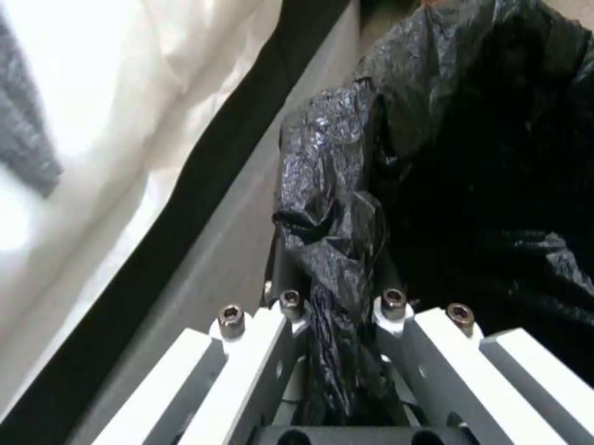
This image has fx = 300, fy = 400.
The direct distance between the spot at (x=27, y=251) and the trash bin at (x=471, y=155) works out to 262 millimeters.
Between the spot at (x=335, y=38) and the spot at (x=27, y=251), the lens is nearest to the spot at (x=27, y=251).
From the lens, the trash bin at (x=471, y=155) is about 170 millimeters away.
In this image, the depth of the spot at (x=273, y=39) is roughly 453 millimeters.
The distance between the lens and the spot at (x=268, y=71) is 459 millimeters.
A string stretched from the spot at (x=268, y=71) to the spot at (x=273, y=39) would measure 35 millimeters.
In this image, the depth of the spot at (x=82, y=45) is roughly 199 millimeters.
